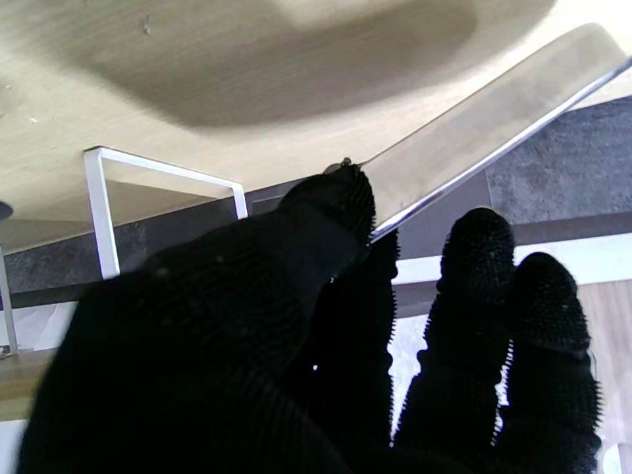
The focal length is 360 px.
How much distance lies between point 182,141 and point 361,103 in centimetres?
12.5

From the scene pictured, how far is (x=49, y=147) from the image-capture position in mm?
216

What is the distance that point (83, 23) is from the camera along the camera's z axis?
0.400 ft

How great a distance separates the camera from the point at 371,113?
0.868ft

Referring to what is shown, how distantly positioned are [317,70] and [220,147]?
0.117 meters

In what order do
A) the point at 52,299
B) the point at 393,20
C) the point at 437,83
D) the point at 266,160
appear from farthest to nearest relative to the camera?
the point at 52,299 > the point at 266,160 > the point at 437,83 > the point at 393,20

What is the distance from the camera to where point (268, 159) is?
1.085 feet

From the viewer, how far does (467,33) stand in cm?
17.9

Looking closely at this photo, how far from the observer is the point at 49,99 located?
16.4 centimetres

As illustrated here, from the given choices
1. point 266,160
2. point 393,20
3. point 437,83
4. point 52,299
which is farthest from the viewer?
point 52,299

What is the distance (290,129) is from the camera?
0.268m

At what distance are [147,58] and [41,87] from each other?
0.050 m

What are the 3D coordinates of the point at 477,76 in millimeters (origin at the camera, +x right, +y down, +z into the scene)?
(102, -102, 231)

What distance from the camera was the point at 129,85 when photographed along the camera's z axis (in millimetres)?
166

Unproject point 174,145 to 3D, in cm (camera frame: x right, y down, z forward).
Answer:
(-10.1, -6.5, 25.5)

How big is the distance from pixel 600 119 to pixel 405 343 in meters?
0.298

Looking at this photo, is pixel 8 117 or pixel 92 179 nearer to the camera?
pixel 8 117

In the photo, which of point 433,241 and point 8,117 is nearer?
point 8,117

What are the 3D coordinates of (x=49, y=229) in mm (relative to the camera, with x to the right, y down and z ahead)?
(-348, -10, 457)

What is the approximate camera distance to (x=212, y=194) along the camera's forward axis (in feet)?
1.331

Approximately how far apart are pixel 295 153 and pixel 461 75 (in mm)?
150

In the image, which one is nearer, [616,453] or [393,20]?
[393,20]

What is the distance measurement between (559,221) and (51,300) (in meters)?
0.663
